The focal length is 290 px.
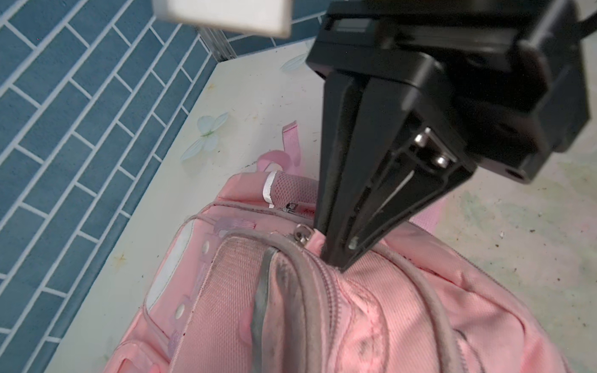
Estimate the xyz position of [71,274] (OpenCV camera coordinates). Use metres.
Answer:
(-0.361, 0.133, 0.461)

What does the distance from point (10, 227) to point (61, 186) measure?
0.261ft

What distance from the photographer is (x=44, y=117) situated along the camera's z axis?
445 millimetres

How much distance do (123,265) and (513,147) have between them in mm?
513

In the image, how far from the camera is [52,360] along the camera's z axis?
42.9cm

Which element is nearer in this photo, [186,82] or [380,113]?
[380,113]

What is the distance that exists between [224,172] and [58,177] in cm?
24.6

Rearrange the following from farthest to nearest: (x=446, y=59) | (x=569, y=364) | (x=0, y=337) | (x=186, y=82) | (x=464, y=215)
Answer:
(x=186, y=82) > (x=0, y=337) > (x=464, y=215) > (x=569, y=364) > (x=446, y=59)

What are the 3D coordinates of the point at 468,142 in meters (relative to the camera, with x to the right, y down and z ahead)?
(0.067, -0.016, 0.111)

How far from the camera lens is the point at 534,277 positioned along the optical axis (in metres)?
0.221

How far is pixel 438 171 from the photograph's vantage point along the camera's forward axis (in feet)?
0.396

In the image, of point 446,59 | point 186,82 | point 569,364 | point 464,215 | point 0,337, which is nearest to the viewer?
point 446,59

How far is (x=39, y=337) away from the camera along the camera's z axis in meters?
0.420

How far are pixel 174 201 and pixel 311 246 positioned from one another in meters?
0.418

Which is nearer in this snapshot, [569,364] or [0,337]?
[569,364]

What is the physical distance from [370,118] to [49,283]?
1.786ft

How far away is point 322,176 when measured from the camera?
4.95 inches

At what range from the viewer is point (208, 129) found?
0.561 meters

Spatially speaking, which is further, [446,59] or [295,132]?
[295,132]

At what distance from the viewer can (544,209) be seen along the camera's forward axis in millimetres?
246

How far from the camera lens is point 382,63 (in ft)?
0.337

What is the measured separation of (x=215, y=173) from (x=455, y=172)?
412 millimetres

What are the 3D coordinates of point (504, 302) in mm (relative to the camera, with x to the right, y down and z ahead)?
(105, 55, 135)
